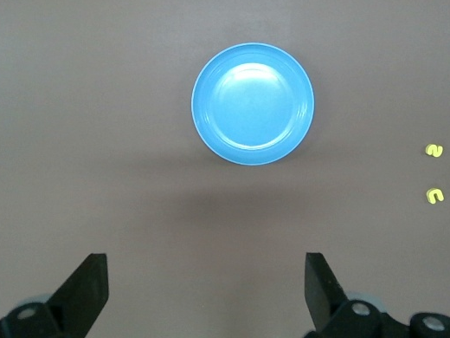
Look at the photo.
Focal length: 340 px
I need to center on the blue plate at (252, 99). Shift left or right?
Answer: Right.
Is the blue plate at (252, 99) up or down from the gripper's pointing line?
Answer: Up.
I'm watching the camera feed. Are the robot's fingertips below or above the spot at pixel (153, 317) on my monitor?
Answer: Above.
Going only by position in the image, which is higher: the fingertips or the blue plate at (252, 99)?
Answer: The blue plate at (252, 99).
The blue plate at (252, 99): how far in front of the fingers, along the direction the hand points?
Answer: 15.9 inches.
